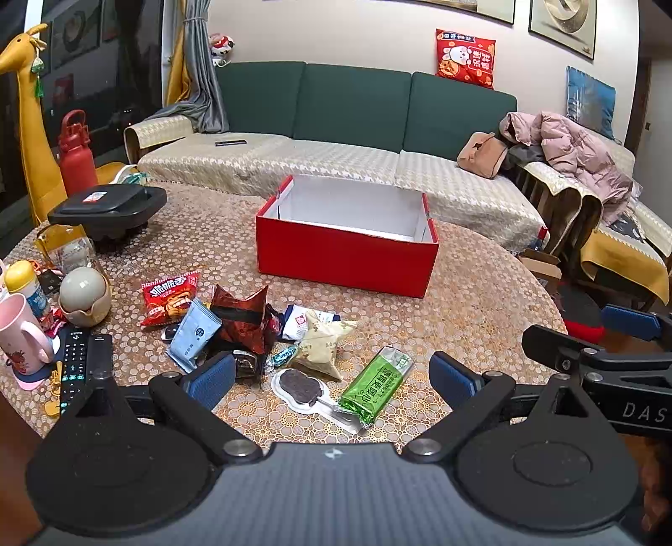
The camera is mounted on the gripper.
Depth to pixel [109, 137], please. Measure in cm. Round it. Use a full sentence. From the look of it, pixel [109, 137] is 152 cm from the camera.
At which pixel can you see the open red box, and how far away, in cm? [345, 256], 47 cm
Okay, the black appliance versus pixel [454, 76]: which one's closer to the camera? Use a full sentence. The nearer to the camera, of the black appliance and pixel [454, 76], is the black appliance.
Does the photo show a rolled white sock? No.
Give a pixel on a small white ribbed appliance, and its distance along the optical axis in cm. This image doesn't seem to have a small white ribbed appliance in it.
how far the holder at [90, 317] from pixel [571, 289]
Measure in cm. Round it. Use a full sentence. Taking depth into account, the holder at [90, 317] and pixel [571, 289] are 169 cm apart.
